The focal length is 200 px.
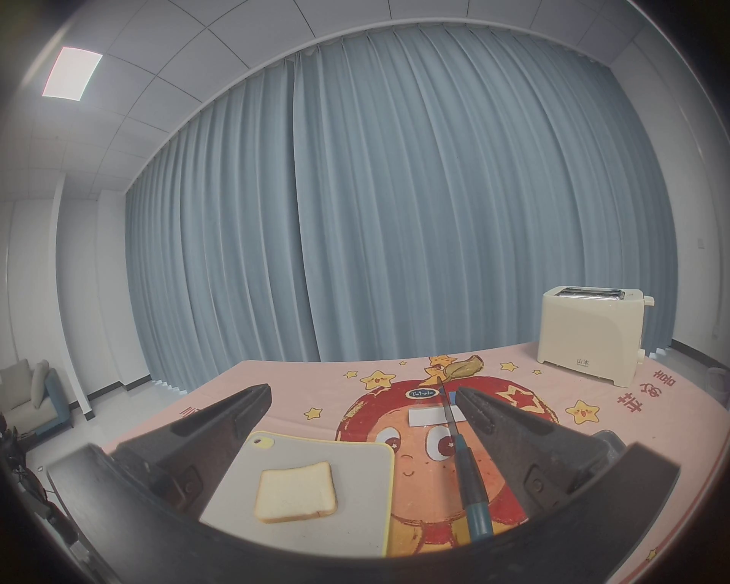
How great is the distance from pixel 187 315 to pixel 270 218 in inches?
48.39

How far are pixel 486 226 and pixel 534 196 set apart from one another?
359 millimetres

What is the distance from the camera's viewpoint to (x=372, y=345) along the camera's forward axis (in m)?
1.087

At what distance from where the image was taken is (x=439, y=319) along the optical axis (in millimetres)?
969

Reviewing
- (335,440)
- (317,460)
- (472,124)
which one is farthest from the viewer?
(472,124)

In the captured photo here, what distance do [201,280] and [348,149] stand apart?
1434mm

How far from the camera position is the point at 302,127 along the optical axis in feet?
3.170

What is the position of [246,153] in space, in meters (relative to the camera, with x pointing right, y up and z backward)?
(-0.837, 0.988, -1.088)

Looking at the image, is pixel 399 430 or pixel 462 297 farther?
pixel 462 297

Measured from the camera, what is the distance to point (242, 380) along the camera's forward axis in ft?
1.640

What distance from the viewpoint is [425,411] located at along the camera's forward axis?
0.931 ft

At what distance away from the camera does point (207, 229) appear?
3.972ft

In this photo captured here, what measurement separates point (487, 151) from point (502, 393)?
44.31 inches

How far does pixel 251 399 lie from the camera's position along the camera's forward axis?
0.249 feet

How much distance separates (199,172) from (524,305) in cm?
251.7

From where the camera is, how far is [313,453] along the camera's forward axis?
0.808 feet

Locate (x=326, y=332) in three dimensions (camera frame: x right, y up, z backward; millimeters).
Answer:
(-215, -229, -1087)

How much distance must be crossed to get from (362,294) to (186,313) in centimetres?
162.0

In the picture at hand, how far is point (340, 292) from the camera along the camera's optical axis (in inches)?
41.71

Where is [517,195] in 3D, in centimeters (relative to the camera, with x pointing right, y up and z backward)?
(80.6, 51.2, -81.2)

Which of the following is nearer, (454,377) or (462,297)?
(454,377)

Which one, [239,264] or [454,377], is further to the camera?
[239,264]

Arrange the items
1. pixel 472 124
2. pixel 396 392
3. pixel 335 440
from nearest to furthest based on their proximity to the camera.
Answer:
pixel 335 440, pixel 396 392, pixel 472 124
